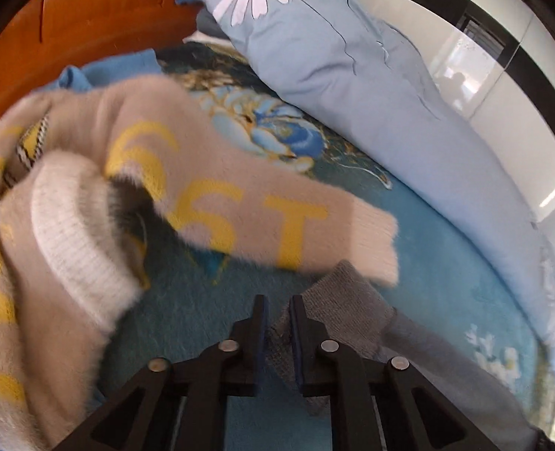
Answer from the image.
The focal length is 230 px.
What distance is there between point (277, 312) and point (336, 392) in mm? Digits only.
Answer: 85
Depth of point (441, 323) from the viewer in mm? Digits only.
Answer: 166
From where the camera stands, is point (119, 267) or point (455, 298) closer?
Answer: point (119, 267)
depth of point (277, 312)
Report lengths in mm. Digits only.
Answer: 137
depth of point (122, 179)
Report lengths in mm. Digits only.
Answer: 98
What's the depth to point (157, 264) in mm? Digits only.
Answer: 128
